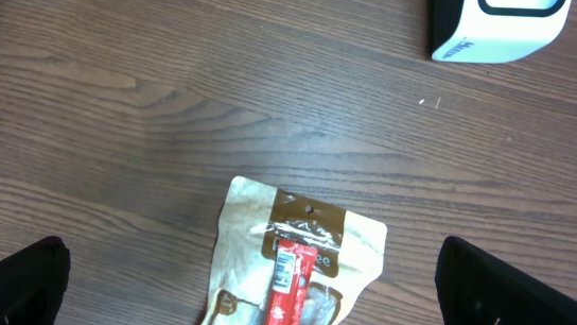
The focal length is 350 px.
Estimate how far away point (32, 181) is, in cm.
32.4
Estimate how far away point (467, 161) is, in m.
0.34
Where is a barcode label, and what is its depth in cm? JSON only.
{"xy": [284, 267], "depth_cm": 30.5}
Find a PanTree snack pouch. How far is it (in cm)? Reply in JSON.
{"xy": [268, 215], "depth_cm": 32.7}
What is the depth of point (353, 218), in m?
0.33
